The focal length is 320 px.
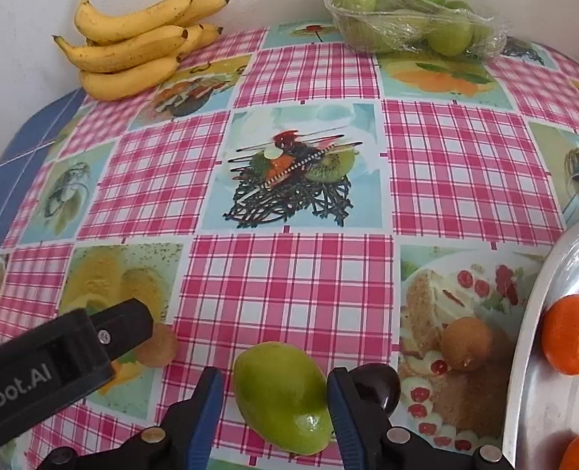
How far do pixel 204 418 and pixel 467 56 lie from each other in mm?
355

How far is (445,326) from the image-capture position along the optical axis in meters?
0.142

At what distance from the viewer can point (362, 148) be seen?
20.9 cm

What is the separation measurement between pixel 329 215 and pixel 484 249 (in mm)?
94

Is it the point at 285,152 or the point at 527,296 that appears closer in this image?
the point at 527,296

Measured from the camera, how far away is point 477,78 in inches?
9.13

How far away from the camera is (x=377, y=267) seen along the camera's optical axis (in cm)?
16.5

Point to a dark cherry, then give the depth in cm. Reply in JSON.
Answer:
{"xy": [385, 385], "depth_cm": 11.9}

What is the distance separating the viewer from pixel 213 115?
26.4cm

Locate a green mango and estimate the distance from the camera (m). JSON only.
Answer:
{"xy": [283, 399], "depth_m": 0.108}

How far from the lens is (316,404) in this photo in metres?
0.109

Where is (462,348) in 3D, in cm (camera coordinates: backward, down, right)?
(-11.7, 4.6, 7.6)

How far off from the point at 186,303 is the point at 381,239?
0.118 m

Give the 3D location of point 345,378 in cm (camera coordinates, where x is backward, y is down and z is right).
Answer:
(-9.9, 4.8, 2.0)

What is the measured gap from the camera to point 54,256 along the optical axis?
22.9cm

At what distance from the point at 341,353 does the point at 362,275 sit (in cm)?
4.3

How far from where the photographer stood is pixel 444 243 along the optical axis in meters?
0.164

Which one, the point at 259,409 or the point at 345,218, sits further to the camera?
the point at 345,218

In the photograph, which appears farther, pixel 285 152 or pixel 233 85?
pixel 233 85
